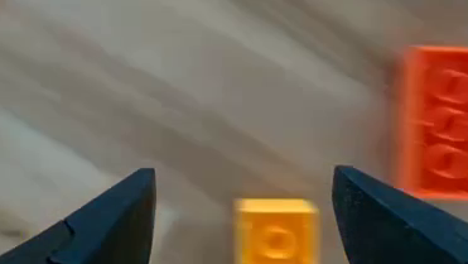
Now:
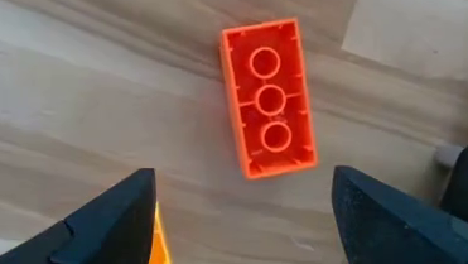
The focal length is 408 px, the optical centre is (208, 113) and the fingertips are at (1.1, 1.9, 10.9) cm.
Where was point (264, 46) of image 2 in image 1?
[458, 70]
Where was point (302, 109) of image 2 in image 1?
out of view
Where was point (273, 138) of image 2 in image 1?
[443, 163]
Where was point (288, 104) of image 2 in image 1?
out of view
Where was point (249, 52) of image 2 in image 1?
[439, 73]
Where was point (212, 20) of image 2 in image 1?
[395, 37]
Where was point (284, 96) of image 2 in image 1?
out of view
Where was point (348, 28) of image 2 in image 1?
out of view
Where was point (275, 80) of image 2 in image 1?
[463, 107]
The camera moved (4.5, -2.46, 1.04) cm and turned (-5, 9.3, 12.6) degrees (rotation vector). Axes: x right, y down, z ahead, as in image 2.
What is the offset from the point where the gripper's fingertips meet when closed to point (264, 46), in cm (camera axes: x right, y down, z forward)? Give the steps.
In image 1: (458, 70)
Lens distortion: small
Corrected for the turn = (458, 70) rotated by (5, -9.3, -12.6) degrees = (361, -5)
Disparity in x = 361 − 264 = 97 px
Pixels from centre = 361 − 208 = 153 px
Depth = (focal length × move right − pixels from centre × move ahead) ÷ disparity = (408 × 4.5 − 153 × 1.04) ÷ 97 = (1836 − 159.12) ÷ 97 = 1676.88 ÷ 97 = 17.3 cm
Right of the camera = (x − centre x) × depth ÷ focal length = (264 − 208) × 17.3 ÷ 408 = 2.4 cm
Down from the camera = (y − centre y) × depth ÷ focal length = (46 − 113) × 17.3 ÷ 408 = -2.8 cm
From the fingertips = (right, down, depth) − fingertips = (2.4, -2.8, 17.3) − (1.1, 1.9, 10.9) = (1.3, -4.7, 6.4) cm
If I closed now, would that point be between the fingertips? no
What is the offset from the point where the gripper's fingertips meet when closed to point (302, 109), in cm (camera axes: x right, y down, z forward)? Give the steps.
In image 1: out of view, so can't triangulate
Estimated depth ≈ 17.8 cm
Right of the camera = (x − centre x) × depth ÷ focal length = (302 − 208) × 17.8 ÷ 408 = 4.1 cm
Down from the camera = (y − centre y) × depth ÷ focal length = (109 − 113) × 17.8 ÷ 408 = -0.2 cm
From the fingertips = (right, down, depth) − fingertips = (4.1, -0.2, 17.8) − (1.1, 1.9, 10.9) = (3.0, -2.1, 6.9) cm
If I closed now, would that point be between the fingertips? no
